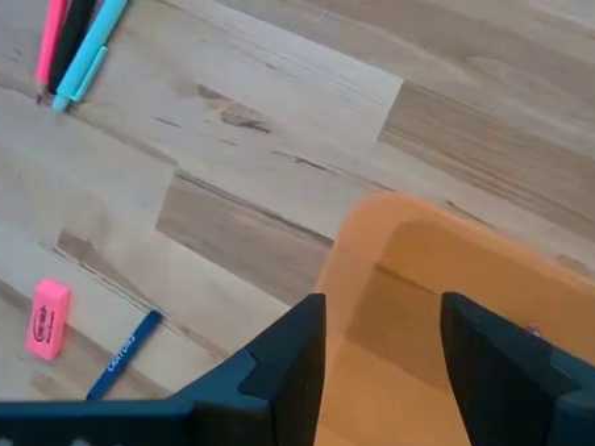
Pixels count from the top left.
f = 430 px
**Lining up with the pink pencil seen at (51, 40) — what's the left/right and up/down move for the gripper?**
left by 193 mm / up by 79 mm

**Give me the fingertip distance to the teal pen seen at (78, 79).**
approximately 257 mm

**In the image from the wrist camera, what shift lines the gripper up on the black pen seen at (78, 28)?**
left by 174 mm / up by 85 mm

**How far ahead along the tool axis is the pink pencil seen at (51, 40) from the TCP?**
approximately 190 mm

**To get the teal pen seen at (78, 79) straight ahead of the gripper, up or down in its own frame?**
up

